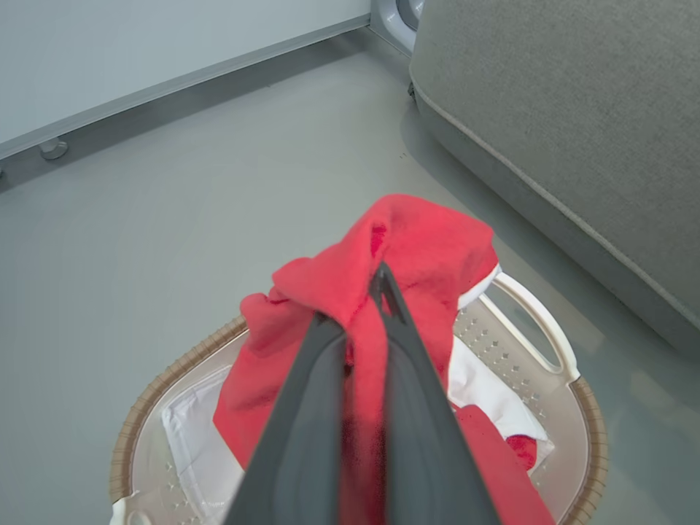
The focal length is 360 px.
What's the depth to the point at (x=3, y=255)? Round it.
0.44 meters.
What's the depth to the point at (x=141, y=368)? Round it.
0.39 meters.
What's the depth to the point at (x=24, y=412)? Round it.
0.36 meters.
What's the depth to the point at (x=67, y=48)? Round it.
0.40 meters.
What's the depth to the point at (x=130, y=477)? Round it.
0.21 meters.
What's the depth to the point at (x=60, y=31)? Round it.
0.38 meters.
